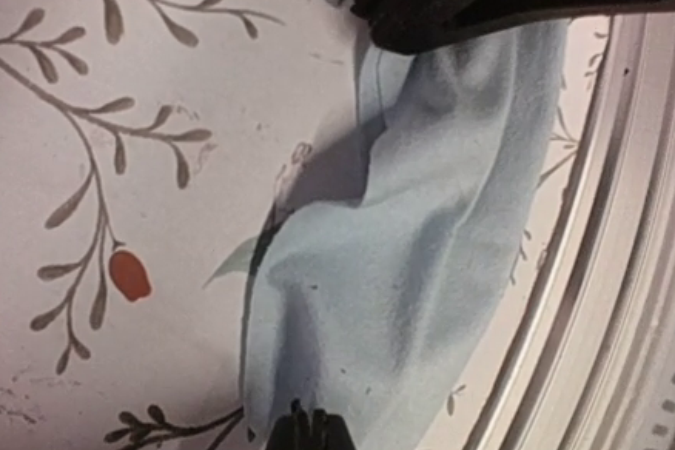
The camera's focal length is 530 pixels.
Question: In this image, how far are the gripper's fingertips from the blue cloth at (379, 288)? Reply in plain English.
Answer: Distance is 35 millimetres.

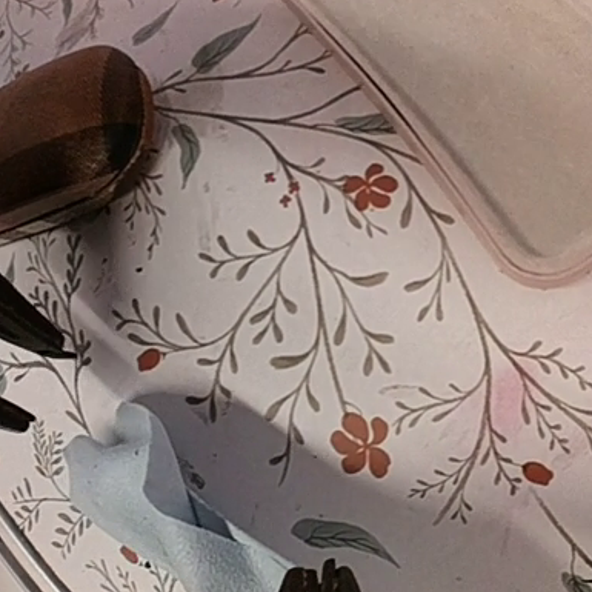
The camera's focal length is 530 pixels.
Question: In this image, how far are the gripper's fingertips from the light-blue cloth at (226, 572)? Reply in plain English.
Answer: Distance is 30 millimetres.

